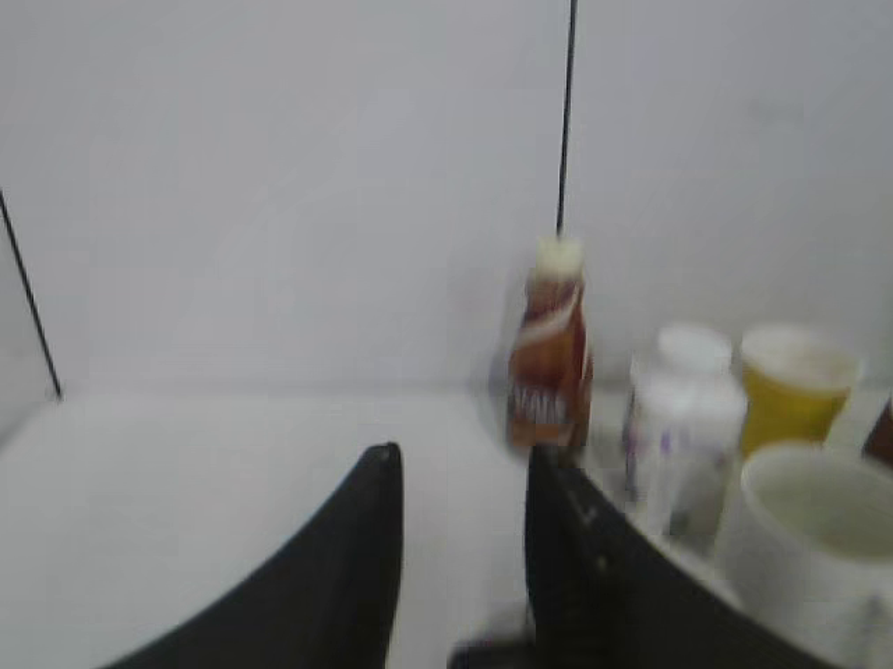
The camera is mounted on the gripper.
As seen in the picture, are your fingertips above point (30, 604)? yes
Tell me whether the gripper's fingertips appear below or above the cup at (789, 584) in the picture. above
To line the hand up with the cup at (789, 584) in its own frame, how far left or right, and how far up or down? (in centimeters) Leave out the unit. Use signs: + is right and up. [14.3, -14.0]
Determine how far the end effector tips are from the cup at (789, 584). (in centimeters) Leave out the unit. 24.3
